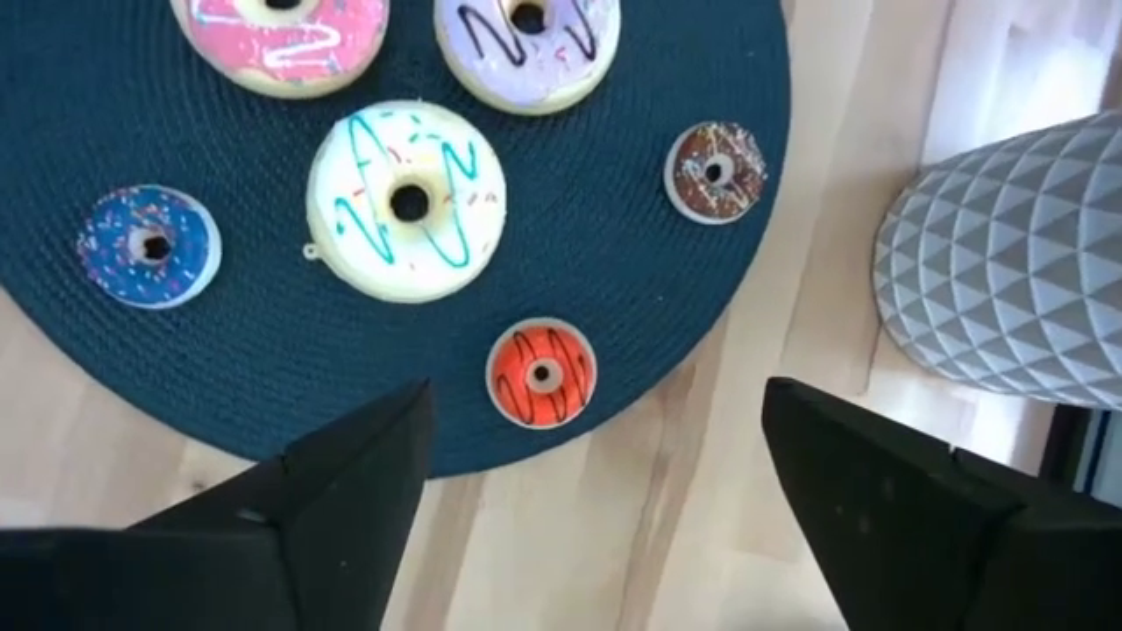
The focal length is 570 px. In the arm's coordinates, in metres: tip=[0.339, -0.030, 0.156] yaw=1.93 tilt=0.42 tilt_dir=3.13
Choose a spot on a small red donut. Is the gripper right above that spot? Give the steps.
Small red donut: at (544, 374)
Spot straight below the gripper: (527, 363)
Gap right in the picture ~ 0.008 m
Gap up in the picture ~ -0.005 m
Picture right, in the arm's axes = (cos(yaw), sin(yaw)) = (cos(1.93), sin(1.93)) = (-0.352, 0.936)
Picture up, in the arm's axes = (-sin(yaw), cos(yaw)) = (-0.936, -0.352)
Move = gap right * picture right + gap up * picture up = 0.008 * (-0.352, 0.936) + (-0.005) * (-0.936, -0.352) = (0.002, 0.009) m
Target = tip + move = (0.339, -0.030) + (0.002, 0.009) = (0.341, -0.021) m
Distance to move = sqrt(0.002**2 + 0.009**2) = 0.009 m
Lined up (within 0.02 m)? 0.009 < 0.02, so yes
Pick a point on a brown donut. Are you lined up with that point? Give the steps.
Brown donut: at (716, 170)
Spot straight below the gripper: (527, 363)
Gap right in the picture ~ 0.089 m
Gap up in the picture ~ 0.091 m
Picture right, in the arm's axes = (cos(yaw), sin(yaw)) = (cos(1.93), sin(1.93)) = (-0.352, 0.936)
Picture up, in the arm's axes = (-sin(yaw), cos(yaw)) = (-0.936, -0.352)
Move = gap right * picture right + gap up * picture up = 0.089 * (-0.352, 0.936) + 0.091 * (-0.936, -0.352) = (-0.117, 0.051) m
Target = tip + move = (0.339, -0.030) + (-0.117, 0.051) = (0.222, 0.021) m
Distance to move = sqrt((-0.117)**2 + 0.051**2) = 0.128 m
Lined up (within 0.02 m)? 0.128 >= 0.02, so no
